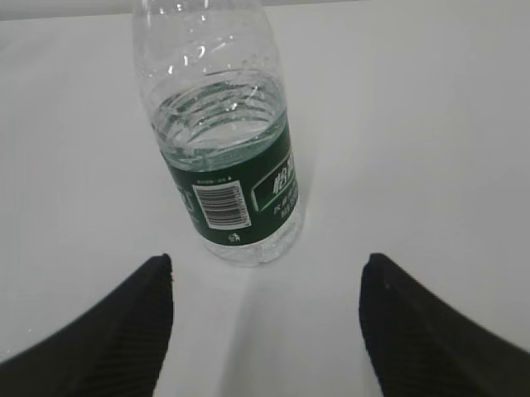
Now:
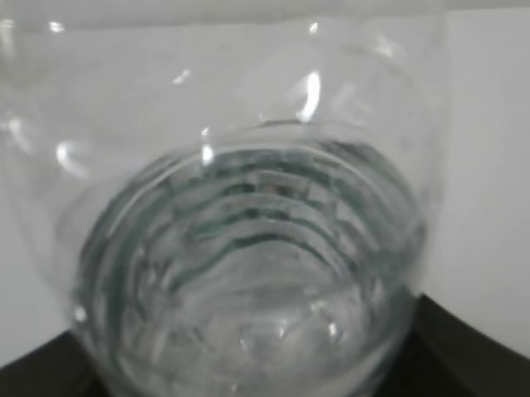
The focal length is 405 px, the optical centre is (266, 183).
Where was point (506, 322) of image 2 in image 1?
[333, 177]
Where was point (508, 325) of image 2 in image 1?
[334, 178]
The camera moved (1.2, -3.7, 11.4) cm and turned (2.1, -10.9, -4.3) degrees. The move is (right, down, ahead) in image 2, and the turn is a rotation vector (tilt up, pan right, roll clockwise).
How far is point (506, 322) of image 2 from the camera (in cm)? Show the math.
In image 1: (333, 177)
Lens distortion: small
Without the rotation = (333, 177) rotated by (-2.1, 10.9, 4.3) degrees = (415, 200)
Shift in y = 200 − 322 = -122 px
Pixels from centre = 200 − 183 = 17 px
Depth = (focal length × move down − pixels from centre × move ahead) / shift = (405 × (-3.7) − 17 × 11.4) / (-122) = (-1498.5 − 193.8) / (-122) = -1692.3 / (-122) = 13.9 cm
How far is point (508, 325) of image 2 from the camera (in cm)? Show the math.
In image 1: (334, 178)
Lens distortion: small
Without the rotation = (334, 178) rotated by (-2.1, 10.9, 4.3) degrees = (416, 201)
Shift in y = 201 − 325 = -124 px
Pixels from centre = 201 − 183 = 18 px
Depth = (focal length × move down − pixels from centre × move ahead) / shift = (405 × (-3.7) − 18 × 11.4) / (-124) = (-1498.5 − 205.2) / (-124) = -1703.7 / (-124) = 13.7 cm
